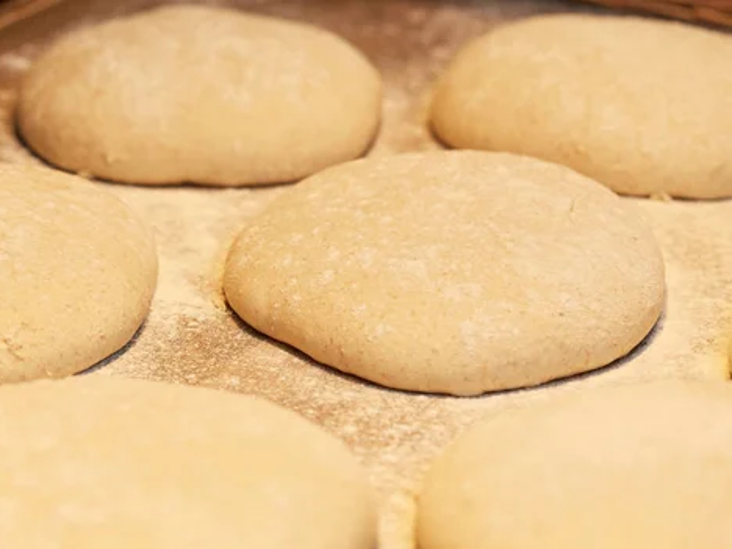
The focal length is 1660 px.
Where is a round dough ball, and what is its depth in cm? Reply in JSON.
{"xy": [449, 272], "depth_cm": 54.3}
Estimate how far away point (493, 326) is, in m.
0.53
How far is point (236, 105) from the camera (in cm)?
64.4
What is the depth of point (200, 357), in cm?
56.0
